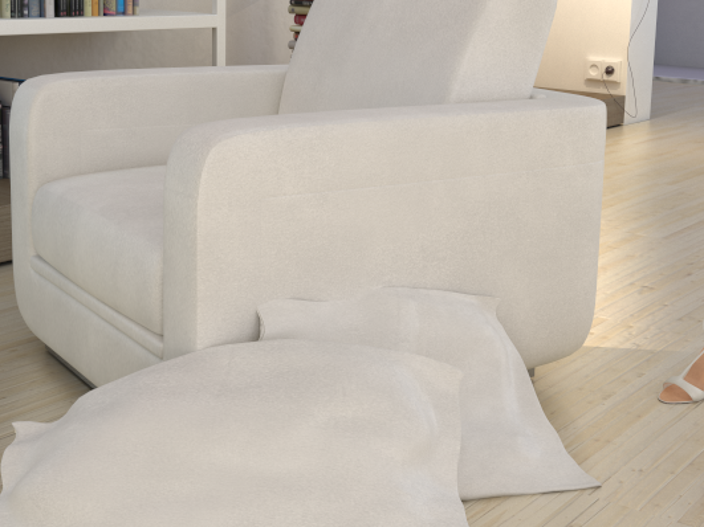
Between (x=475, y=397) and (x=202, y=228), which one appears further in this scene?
(x=475, y=397)

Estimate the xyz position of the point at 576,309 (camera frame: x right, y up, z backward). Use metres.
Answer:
(0.43, -0.09, -2.27)

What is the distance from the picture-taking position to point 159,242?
1954mm

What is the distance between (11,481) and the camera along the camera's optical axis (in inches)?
69.7

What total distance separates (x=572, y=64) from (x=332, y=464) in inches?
197

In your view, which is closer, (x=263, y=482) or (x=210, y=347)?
(x=263, y=482)

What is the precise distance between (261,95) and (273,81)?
0.15 ft

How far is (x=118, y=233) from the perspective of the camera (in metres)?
2.05

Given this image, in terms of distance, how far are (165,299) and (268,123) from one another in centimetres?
33

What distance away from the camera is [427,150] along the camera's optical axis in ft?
6.49

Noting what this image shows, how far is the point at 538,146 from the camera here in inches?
83.3

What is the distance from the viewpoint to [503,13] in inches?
85.8

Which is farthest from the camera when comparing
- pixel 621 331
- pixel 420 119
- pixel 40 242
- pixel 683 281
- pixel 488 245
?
pixel 683 281

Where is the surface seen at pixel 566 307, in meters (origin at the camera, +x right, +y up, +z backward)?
(0.41, -0.09, -2.25)

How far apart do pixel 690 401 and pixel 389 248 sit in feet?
2.42

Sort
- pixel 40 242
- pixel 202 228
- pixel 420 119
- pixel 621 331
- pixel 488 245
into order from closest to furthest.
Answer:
pixel 202 228, pixel 420 119, pixel 488 245, pixel 40 242, pixel 621 331

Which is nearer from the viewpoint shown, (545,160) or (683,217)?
(545,160)

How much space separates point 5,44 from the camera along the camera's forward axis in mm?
3895

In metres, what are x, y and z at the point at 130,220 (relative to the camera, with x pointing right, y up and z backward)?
(-0.38, 0.08, -2.06)

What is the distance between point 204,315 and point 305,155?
0.29 metres

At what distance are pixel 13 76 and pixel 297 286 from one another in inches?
94.0

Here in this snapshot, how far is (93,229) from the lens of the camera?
2124 millimetres

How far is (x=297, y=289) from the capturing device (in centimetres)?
190
